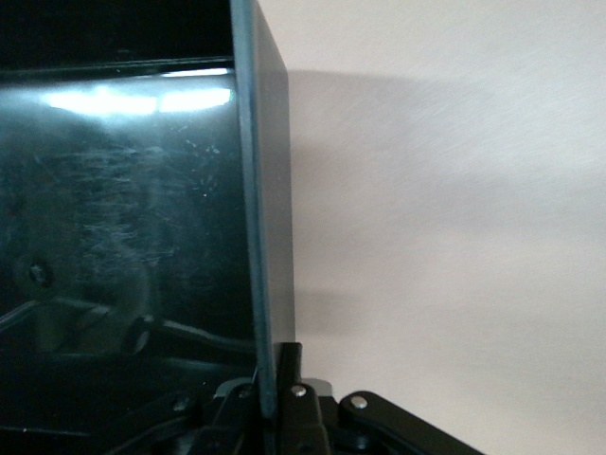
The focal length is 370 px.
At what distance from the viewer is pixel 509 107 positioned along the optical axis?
0.604 feet

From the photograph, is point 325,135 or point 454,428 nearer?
point 325,135

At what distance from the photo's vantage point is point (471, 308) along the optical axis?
20.8 cm

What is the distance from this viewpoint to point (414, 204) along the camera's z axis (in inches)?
7.84

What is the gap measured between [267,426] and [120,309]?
0.140 m

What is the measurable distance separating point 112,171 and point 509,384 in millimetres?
255

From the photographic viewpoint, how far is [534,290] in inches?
7.99

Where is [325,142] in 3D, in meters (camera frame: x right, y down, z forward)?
(0.011, -0.046, 0.196)

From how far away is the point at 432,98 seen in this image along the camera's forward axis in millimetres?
187

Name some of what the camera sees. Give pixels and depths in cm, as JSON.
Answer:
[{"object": "thin wall", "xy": [248, 208], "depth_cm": 8.6}]

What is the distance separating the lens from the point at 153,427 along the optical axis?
0.325 ft

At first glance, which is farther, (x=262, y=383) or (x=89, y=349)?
(x=89, y=349)

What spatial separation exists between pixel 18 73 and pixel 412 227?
0.716 feet

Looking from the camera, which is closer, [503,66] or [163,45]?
[163,45]

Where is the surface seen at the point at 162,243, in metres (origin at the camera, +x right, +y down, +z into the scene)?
(-0.077, 0.008, 0.197)

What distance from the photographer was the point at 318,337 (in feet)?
0.725

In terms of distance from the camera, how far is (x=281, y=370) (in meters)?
0.134

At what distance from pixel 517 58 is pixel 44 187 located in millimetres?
254
